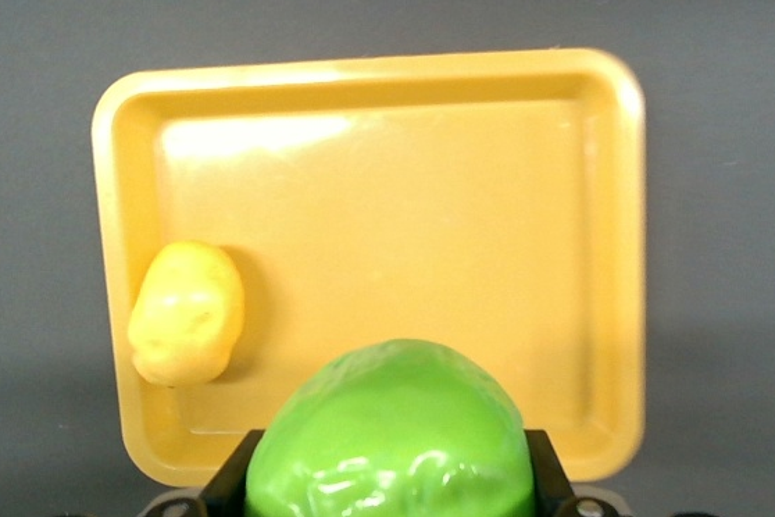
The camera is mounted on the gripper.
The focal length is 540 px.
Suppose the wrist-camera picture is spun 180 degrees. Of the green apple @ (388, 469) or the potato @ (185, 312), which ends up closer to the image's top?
the green apple

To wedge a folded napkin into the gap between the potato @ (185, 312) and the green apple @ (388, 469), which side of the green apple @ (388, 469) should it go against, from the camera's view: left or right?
left

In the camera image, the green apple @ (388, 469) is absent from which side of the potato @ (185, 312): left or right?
left

